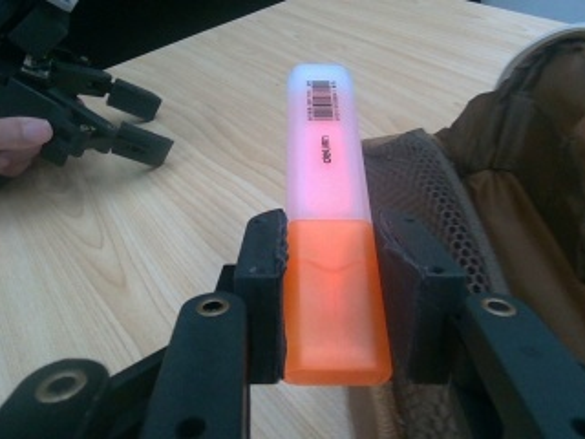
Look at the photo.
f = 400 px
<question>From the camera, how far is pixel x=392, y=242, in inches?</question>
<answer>3.4</answer>
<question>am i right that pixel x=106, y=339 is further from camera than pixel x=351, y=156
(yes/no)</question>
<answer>Yes</answer>
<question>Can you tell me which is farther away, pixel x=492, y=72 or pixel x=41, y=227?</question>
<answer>pixel x=492, y=72</answer>
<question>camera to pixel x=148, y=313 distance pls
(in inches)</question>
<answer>8.6</answer>
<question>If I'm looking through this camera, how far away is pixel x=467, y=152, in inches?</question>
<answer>9.4</answer>
